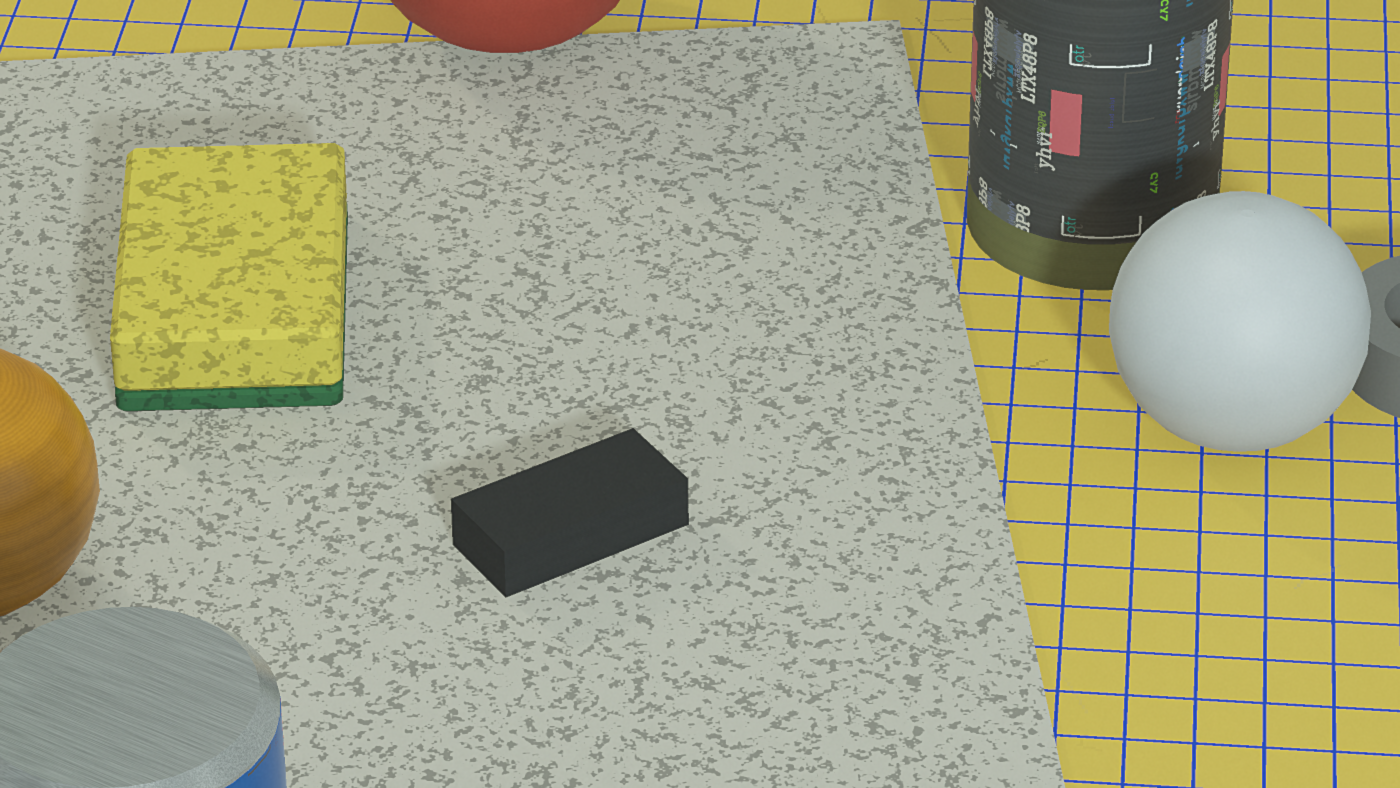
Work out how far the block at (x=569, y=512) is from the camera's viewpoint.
Depth: 1.25 meters.
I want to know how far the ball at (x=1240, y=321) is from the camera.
Close to 1.25 meters.
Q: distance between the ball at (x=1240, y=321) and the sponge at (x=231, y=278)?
About 0.27 meters, straight-line.
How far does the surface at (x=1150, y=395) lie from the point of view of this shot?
I'd estimate 1.27 meters.
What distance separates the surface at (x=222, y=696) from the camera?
I'd estimate 1.02 meters.
